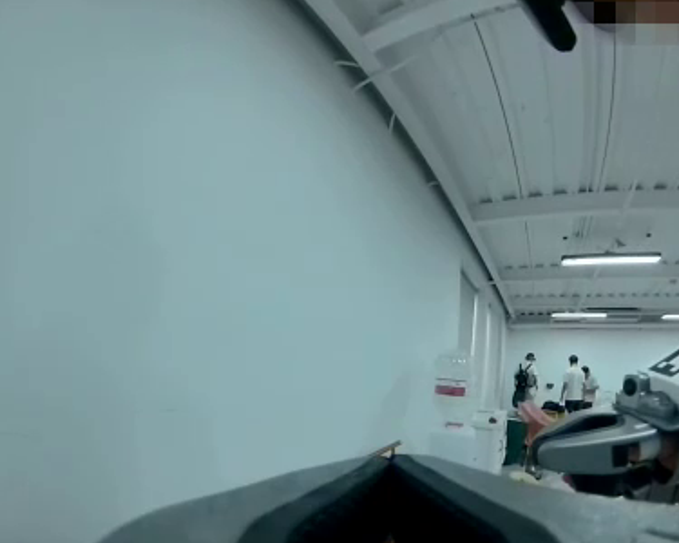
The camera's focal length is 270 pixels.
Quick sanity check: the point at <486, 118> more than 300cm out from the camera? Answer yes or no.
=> no
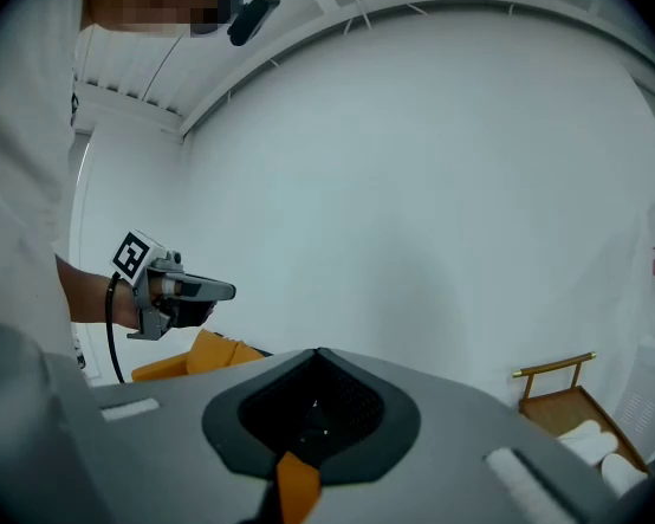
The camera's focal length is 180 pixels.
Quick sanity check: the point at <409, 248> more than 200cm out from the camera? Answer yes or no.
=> no
